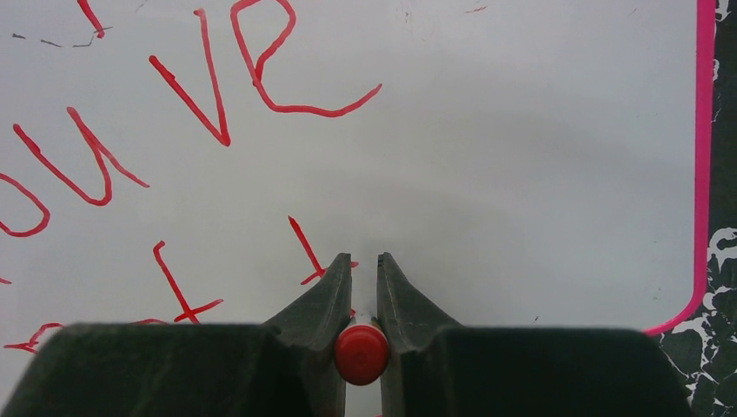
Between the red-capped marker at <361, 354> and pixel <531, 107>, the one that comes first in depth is the red-capped marker at <361, 354>.
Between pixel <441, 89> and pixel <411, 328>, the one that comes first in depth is pixel <411, 328>.
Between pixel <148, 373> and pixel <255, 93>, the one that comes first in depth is pixel <148, 373>.
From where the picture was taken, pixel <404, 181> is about 15.4 cm away.
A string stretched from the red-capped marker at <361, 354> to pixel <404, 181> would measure 8.6 cm.
